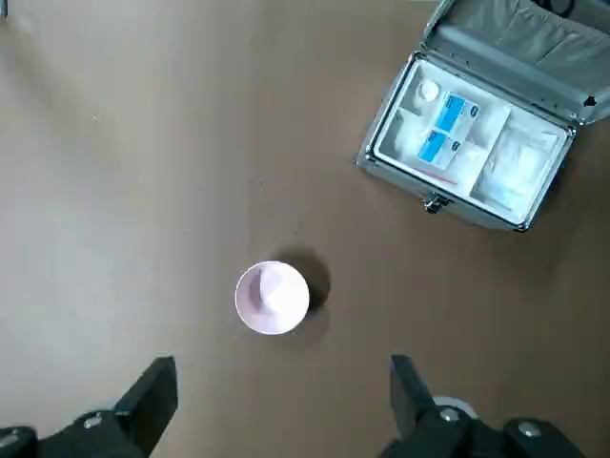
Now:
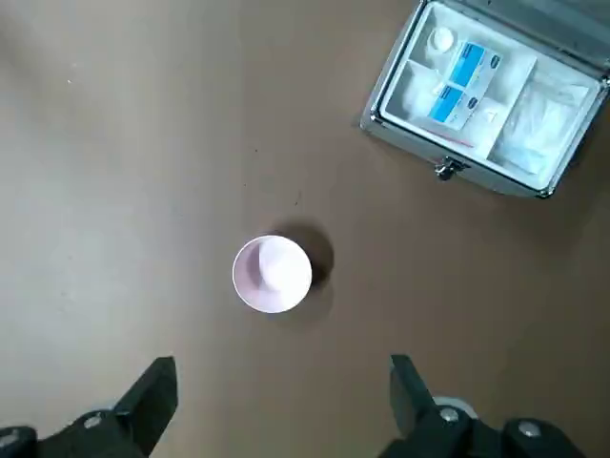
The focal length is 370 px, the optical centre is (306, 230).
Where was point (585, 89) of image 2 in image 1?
[554, 136]
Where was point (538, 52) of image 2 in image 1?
[511, 105]
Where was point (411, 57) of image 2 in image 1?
[401, 105]
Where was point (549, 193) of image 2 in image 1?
[526, 227]
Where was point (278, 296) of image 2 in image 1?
[277, 319]
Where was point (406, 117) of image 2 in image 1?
[397, 157]
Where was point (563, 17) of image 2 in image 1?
[531, 77]
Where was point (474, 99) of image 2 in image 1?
[457, 143]
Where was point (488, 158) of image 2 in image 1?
[470, 195]
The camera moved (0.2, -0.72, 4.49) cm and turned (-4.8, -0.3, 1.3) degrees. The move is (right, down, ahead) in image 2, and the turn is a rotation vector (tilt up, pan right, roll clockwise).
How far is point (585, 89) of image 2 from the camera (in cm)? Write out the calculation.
In image 1: (554, 136)
Lens distortion: small
Corrected for the turn = (554, 136) rotated by (4.8, 0.3, -1.3) degrees = (561, 96)
Shift in x = 561 - 585 = -24 px
Pixels from centre = 561 - 306 = 255 px
Depth = (focal length * move right - pixels from centre * move ahead) / shift = (370 * 0.2 - 255 * 4.49) / (-24) = (74 - 1144.95) / (-24) = -1070.95 / (-24) = 44.6 cm
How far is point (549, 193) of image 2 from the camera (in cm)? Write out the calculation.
In image 1: (526, 227)
Lens distortion: small
Corrected for the turn = (526, 227) rotated by (4.8, 0.3, -1.3) degrees = (529, 191)
Shift in x = 529 - 549 = -20 px
Pixels from centre = 529 - 306 = 223 px
Depth = (focal length * move right - pixels from centre * move ahead) / shift = (370 * 0.2 - 223 * 4.49) / (-20) = (74 - 1001.27) / (-20) = -927.27 / (-20) = 46.4 cm
